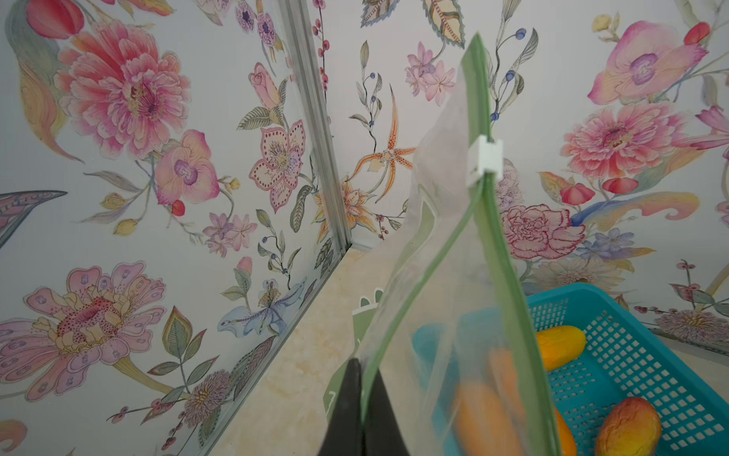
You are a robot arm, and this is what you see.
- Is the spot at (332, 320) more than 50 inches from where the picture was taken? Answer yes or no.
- no
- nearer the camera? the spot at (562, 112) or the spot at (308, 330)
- the spot at (562, 112)
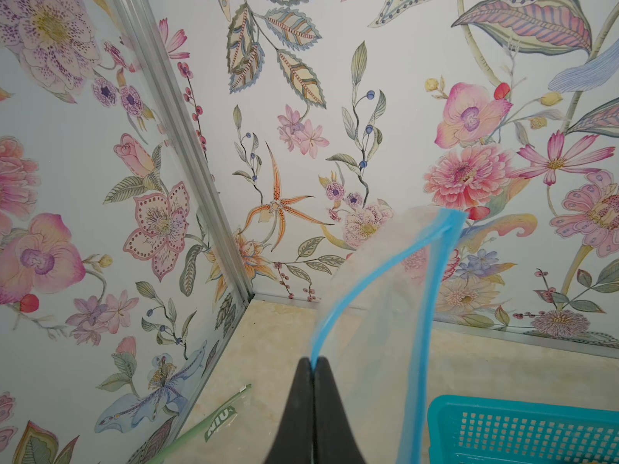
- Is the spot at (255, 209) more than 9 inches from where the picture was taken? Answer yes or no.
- yes
